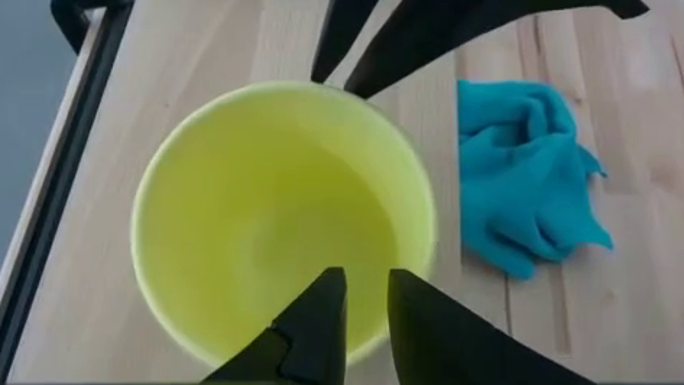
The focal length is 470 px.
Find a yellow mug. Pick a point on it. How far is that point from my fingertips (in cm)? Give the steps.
Where the fingertips would meet: pixel (368, 287), depth ≈ 11.0 cm
Yellow mug: pixel (278, 216), depth ≈ 18.3 cm
Ahead = object depth − fingertip depth = 18.3 − 11.0 = 7.3 cm
Right of the fingertips ≈ -2.8 cm
Down from the fingertips ≈ -1.5 cm
Total distance = √(ahead² + right² + down²) = √(7.3² + (-2.8)² + (-1.5)²) = 8.0 cm
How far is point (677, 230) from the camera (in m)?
0.381
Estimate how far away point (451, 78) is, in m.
0.264
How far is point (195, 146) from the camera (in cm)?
14.3
